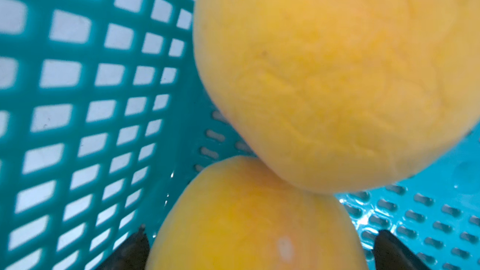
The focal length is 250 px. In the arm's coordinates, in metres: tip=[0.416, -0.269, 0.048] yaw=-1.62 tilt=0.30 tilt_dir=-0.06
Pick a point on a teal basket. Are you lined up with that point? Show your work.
Teal basket: at (65, 180)
Spot straight below the gripper: (252, 194)
Offset right in the image ~ -0.055 m
Offset up in the image ~ 0.032 m
Image right, in the arm's axes = (cos(yaw), sin(yaw)) = (cos(-1.62), sin(-1.62)) = (-0.049, -0.999)
Image up, in the arm's axes = (-sin(yaw), cos(yaw)) = (0.999, -0.049)
Move = offset right * image right + offset up * image up = -0.055 * (-0.049, -0.999) + 0.032 * (0.999, -0.049) = (0.035, 0.053) m
Goal = tip + move = (0.416, -0.269) + (0.035, 0.053) = (0.451, -0.216) m
Distance to move = sqrt(0.035**2 + 0.053**2) = 0.064 m
Lined up (within 0.02 m)? 0.064 >= 0.02, so no
